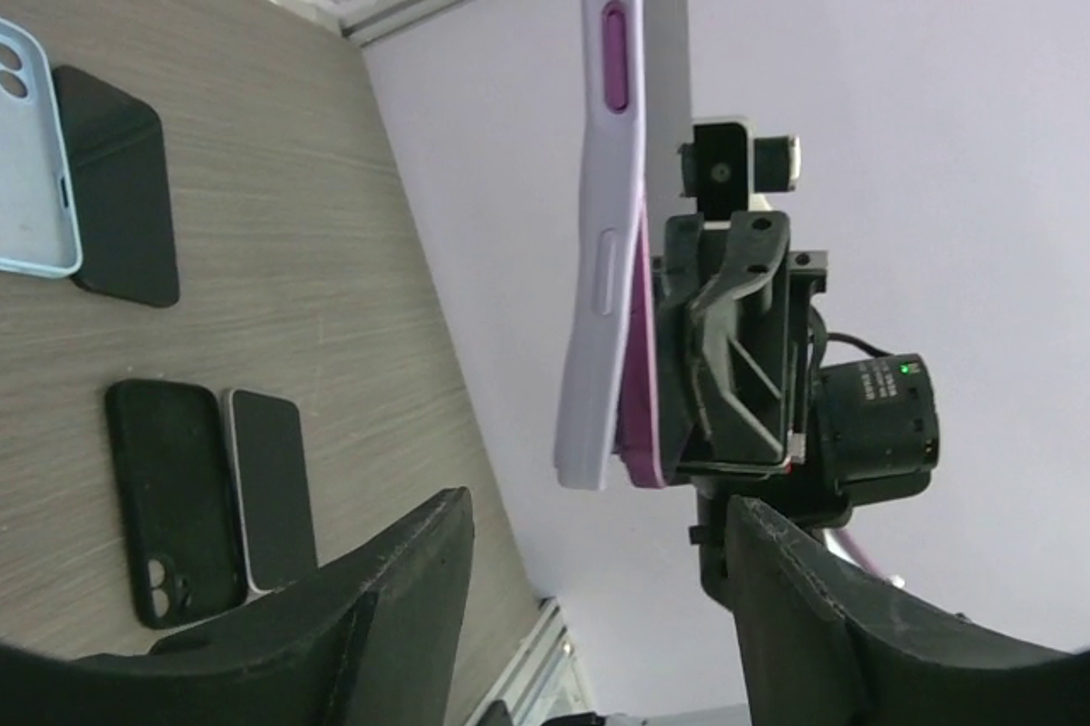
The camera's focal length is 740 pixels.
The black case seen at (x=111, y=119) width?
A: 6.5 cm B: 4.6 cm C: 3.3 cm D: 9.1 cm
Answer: A
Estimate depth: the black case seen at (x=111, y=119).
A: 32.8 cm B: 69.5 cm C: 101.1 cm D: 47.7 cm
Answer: D
